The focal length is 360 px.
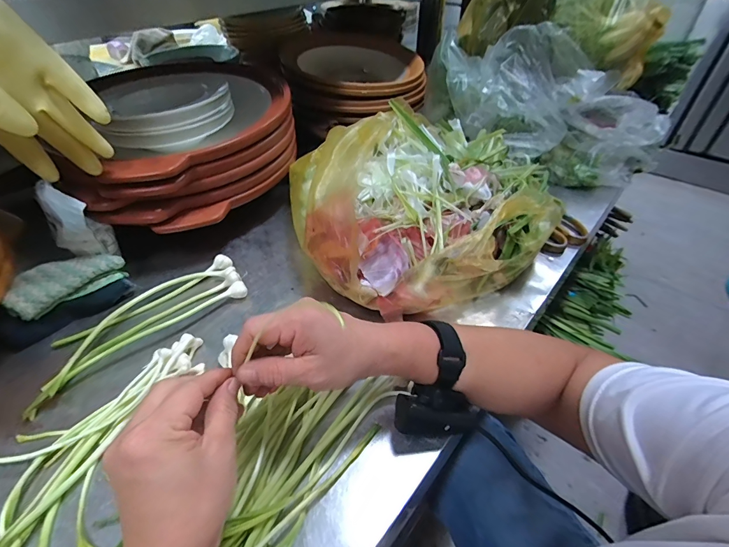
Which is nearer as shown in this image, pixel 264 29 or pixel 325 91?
pixel 325 91

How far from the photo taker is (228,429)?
9.58 inches

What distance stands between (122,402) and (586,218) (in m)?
0.706

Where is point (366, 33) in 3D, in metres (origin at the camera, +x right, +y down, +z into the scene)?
(0.005, -0.705, 1.062)

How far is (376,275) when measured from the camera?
43.8 centimetres

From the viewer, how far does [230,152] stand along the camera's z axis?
20.95 inches

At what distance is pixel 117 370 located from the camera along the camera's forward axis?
40.5 centimetres

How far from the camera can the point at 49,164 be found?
409 mm

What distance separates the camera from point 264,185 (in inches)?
23.83

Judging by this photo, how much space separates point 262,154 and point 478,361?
470mm

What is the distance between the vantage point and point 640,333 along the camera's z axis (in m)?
1.446

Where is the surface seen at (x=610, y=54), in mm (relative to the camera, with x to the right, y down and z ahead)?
(433, -385, 636)

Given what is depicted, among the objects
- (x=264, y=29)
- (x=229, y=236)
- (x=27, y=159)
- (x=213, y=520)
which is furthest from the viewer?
(x=264, y=29)

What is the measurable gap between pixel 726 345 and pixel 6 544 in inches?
78.77

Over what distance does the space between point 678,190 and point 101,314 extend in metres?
2.665

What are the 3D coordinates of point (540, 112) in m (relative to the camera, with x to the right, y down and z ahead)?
(0.304, -0.277, 0.623)

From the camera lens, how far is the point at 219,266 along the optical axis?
0.520m

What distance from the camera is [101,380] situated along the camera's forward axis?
397 millimetres

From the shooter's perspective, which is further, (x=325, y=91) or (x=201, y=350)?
(x=325, y=91)

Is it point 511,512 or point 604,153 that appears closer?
point 511,512

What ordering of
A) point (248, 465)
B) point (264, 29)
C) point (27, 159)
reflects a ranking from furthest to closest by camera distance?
point (264, 29) > point (27, 159) > point (248, 465)

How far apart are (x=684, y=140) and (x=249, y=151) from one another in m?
2.334

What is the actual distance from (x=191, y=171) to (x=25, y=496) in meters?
0.376
